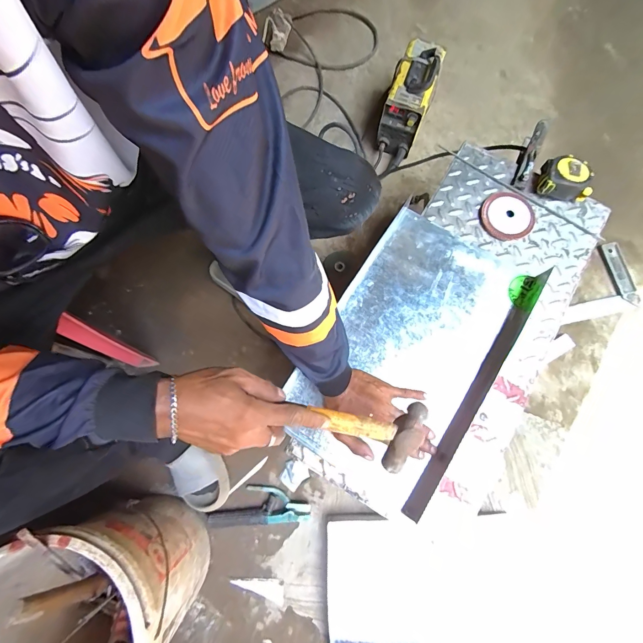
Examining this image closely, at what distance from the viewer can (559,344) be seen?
0.861 m

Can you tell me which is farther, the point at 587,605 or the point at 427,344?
the point at 587,605

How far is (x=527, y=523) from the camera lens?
758 mm

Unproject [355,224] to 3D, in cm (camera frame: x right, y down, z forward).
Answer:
(4.9, -13.9, 47.9)

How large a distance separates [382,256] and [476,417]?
0.312m

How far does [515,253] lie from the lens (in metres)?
0.607

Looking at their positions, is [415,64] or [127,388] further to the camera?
[415,64]

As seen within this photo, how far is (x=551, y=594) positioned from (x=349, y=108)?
1387 millimetres

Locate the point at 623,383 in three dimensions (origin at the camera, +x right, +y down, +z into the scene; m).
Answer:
(0.780, 0.159, 0.863)

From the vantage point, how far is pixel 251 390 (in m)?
0.343

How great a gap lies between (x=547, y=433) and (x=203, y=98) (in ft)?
3.189

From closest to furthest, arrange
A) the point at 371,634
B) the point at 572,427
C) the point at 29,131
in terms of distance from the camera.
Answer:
the point at 29,131, the point at 371,634, the point at 572,427

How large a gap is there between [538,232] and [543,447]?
0.525 meters

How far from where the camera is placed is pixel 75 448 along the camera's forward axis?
1.671ft

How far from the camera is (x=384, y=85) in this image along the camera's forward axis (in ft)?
3.421

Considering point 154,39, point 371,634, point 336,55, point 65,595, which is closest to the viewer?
point 154,39

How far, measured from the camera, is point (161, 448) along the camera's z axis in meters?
0.719

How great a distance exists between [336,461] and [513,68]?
3.997 ft

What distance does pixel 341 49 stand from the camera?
1073 millimetres

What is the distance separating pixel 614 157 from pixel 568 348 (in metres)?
0.612

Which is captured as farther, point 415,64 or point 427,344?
point 415,64

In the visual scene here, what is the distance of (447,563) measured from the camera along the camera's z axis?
74.9 centimetres

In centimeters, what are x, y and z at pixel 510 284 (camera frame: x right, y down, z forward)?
(33.3, -6.6, 58.9)
